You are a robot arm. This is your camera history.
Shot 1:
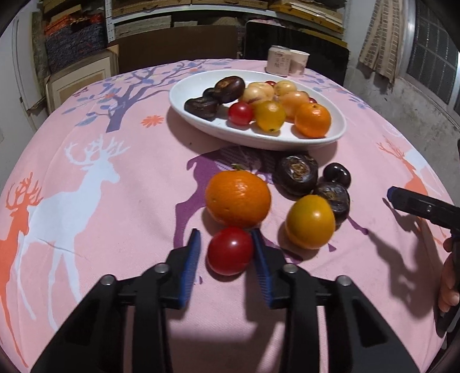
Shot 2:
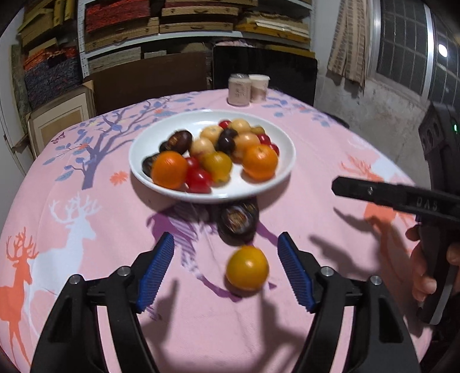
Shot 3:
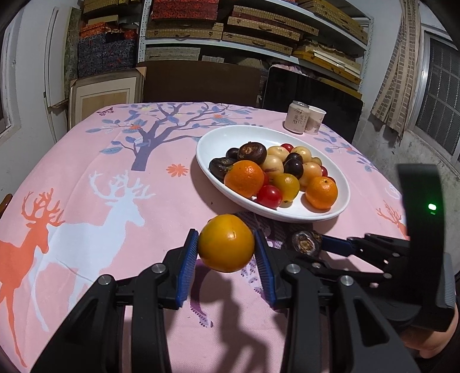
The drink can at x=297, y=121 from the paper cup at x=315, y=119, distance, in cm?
7.2cm
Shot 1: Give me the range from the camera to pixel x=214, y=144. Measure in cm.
19.7cm
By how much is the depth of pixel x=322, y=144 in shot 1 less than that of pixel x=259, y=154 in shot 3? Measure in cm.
7.6cm
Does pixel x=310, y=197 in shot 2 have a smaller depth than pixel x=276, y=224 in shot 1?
no
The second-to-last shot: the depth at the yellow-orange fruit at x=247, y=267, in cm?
13.2cm
